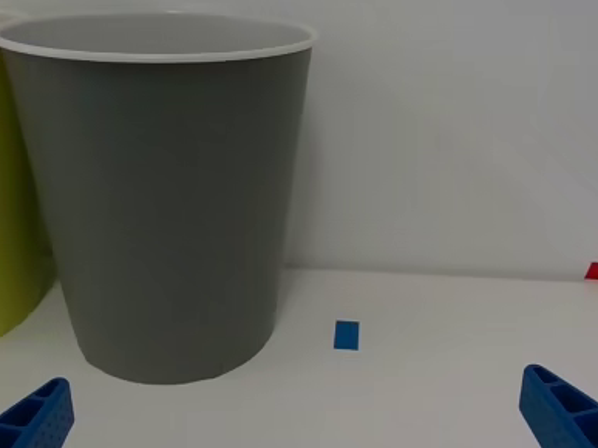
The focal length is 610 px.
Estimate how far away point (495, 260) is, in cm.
56.2
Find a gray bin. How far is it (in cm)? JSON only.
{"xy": [164, 184], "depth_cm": 34.3}
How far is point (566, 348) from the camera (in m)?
0.469
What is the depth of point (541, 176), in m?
0.523
